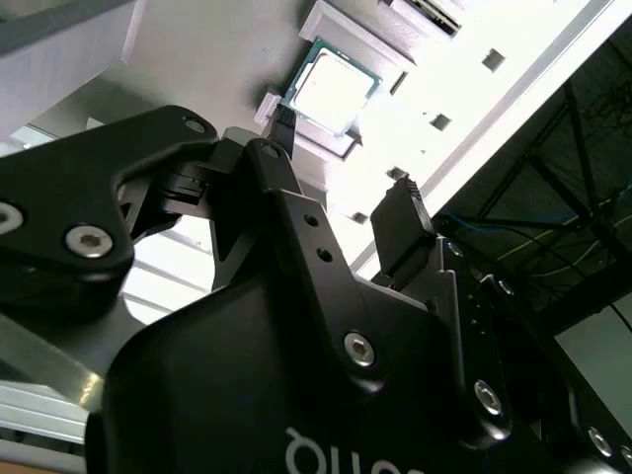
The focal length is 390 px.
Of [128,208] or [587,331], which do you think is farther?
[587,331]

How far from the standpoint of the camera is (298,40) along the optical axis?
190 millimetres

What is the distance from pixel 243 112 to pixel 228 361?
0.570 feet

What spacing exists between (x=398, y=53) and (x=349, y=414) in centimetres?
16.9

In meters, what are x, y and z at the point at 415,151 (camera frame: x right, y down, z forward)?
(0.061, -0.050, 0.235)

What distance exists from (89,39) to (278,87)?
8.8cm

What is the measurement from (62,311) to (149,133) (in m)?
0.049

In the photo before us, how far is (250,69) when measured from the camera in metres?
0.198

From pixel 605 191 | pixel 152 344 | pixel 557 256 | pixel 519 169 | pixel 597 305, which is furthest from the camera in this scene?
pixel 557 256

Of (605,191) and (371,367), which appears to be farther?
(605,191)

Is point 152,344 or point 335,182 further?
point 335,182

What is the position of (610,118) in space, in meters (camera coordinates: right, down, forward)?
(0.842, -0.334, 1.097)

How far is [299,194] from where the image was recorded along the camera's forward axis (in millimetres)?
105

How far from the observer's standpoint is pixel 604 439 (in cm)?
9.0

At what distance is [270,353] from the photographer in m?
0.068

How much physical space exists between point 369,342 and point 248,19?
6.70 inches

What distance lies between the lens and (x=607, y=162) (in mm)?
1184

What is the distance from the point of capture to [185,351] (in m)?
0.061

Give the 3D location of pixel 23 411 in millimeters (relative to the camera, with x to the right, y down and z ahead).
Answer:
(-325, 196, 432)

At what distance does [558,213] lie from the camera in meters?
1.280

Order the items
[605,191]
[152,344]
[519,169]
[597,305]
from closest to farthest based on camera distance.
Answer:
1. [152,344]
2. [597,305]
3. [519,169]
4. [605,191]

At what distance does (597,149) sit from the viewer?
115.7 cm

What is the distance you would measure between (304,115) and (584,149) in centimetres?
93.9
